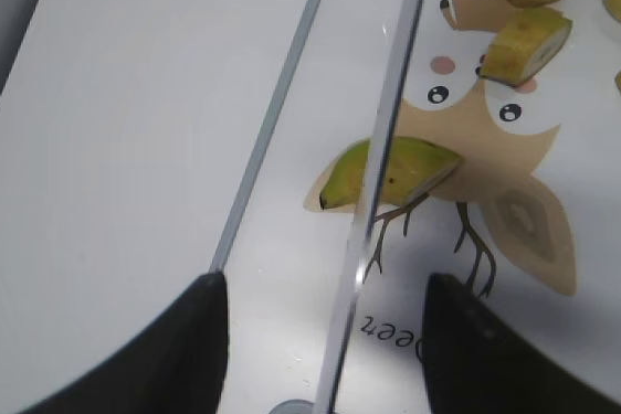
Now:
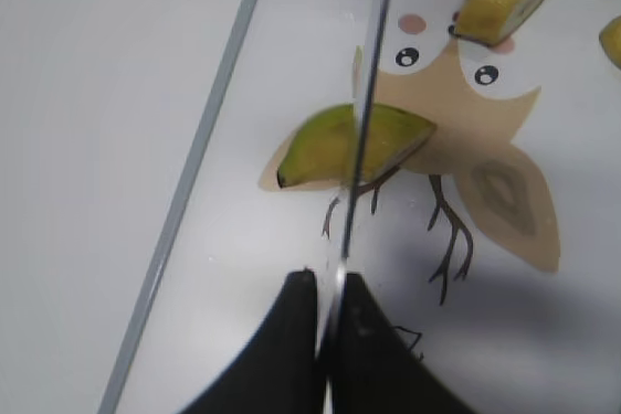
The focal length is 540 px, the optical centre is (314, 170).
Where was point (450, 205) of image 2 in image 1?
[475, 230]
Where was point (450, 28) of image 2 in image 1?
[477, 69]
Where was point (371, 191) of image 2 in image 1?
[403, 215]
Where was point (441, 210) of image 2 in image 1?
[467, 234]
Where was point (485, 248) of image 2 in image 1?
[507, 270]
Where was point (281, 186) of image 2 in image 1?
[323, 207]
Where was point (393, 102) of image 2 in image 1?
[424, 135]
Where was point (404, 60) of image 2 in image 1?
[435, 97]
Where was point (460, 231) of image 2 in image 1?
[484, 253]
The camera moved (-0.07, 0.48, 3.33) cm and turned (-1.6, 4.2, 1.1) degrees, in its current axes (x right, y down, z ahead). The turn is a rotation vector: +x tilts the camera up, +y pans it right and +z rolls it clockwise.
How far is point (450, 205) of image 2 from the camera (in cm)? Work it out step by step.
Match in image 1: (475, 230)
Lens distortion: small
With the camera's turn undone = (475, 230) rotated by (1.6, -4.2, -1.1) degrees = (433, 211)
Parallax in x = 433 - 450 = -17 px
Pixels from centre = 433 - 314 = 119 px
Depth = (focal length * move right - pixels from centre * move ahead) / parallax = (540 * (-0.07) - 119 * 3.33) / (-17) = (-37.8 - 396.27) / (-17) = -434.07 / (-17) = 25.5 cm
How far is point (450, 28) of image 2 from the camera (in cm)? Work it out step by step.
Match in image 1: (477, 69)
Lens distortion: small
With the camera's turn undone = (477, 69) rotated by (1.6, -4.2, -1.1) degrees = (433, 53)
Parallax in y = 53 - 28 = 25 px
Pixels from centre = 53 - 170 = -117 px
Depth = (focal length * move down - pixels from centre * move ahead) / parallax = (540 * 0.48 - (-117) * 3.33) / 25 = (259.2 - (-389.61)) / 25 = 648.81 / 25 = 26.0 cm
